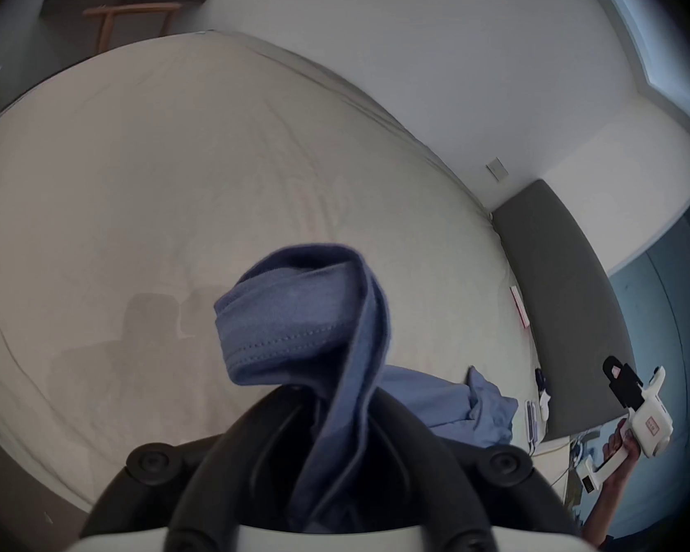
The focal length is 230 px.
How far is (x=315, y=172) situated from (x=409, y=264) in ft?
0.820

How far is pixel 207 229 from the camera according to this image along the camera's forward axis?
9.09 inches

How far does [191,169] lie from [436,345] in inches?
18.83

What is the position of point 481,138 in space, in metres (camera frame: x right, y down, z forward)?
(0.828, -0.806, 1.081)

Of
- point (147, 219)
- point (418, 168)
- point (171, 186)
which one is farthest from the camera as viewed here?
point (418, 168)

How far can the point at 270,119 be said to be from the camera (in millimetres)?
399

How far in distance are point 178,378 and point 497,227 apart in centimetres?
175.7

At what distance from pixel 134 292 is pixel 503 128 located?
166.6 centimetres

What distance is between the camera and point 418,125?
109.6cm

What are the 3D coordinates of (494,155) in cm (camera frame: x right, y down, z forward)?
(95.2, -74.3, 115.0)

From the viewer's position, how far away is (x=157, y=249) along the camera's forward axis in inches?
7.32

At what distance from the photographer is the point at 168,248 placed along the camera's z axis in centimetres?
19.4

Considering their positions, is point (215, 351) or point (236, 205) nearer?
point (215, 351)

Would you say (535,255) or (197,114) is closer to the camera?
(197,114)

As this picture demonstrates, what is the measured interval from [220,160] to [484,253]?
0.971 metres

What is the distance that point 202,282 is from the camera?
20.5 cm

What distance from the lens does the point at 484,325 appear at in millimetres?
559

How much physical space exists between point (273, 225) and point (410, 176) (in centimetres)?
58.5

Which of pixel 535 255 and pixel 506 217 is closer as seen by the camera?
pixel 535 255

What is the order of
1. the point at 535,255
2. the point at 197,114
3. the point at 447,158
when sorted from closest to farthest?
the point at 197,114 < the point at 535,255 < the point at 447,158

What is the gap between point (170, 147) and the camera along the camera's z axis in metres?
0.233

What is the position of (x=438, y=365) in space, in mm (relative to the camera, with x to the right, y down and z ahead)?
(165, 156, 371)

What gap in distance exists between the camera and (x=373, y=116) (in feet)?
2.794
